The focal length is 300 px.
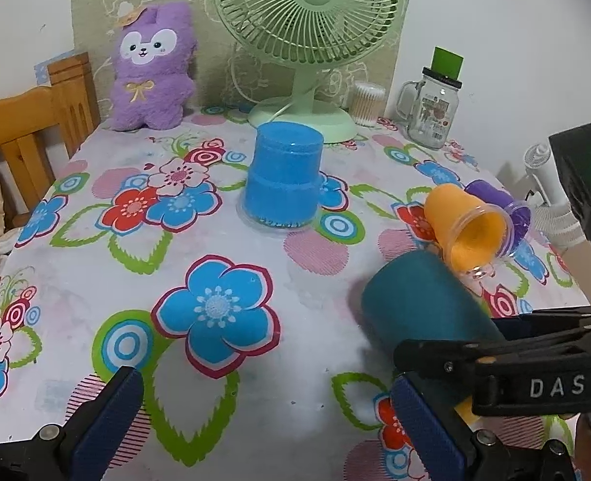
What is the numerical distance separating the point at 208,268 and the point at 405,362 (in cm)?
15.2

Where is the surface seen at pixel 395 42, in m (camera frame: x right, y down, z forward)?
(0.205, -0.397, 0.476)

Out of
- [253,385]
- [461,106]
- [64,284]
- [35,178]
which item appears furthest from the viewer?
[461,106]

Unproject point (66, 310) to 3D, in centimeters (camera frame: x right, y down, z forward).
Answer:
(-16.8, 4.6, 16.9)

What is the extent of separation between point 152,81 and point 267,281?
35.5 centimetres

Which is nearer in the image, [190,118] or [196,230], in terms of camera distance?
[196,230]

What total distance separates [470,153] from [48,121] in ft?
3.147

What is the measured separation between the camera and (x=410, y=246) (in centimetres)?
27.1

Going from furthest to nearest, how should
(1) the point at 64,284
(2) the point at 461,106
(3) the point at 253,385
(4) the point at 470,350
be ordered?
1. (2) the point at 461,106
2. (1) the point at 64,284
3. (3) the point at 253,385
4. (4) the point at 470,350

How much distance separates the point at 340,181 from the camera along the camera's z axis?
0.340 m

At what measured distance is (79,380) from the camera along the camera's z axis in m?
0.135

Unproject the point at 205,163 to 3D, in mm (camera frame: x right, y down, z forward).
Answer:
(-103, -92, 333)

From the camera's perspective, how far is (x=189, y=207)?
0.270 m

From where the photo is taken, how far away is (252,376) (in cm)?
16.2

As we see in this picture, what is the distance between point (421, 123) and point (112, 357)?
543 millimetres

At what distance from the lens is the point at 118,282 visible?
0.641ft

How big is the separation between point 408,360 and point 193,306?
5.52 inches

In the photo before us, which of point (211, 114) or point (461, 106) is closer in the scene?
point (211, 114)

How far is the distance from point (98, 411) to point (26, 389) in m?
0.135

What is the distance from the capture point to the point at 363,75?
519 millimetres

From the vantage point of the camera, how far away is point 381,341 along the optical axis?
0.629 ft

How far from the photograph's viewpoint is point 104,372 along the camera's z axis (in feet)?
0.473

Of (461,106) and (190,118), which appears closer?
(190,118)
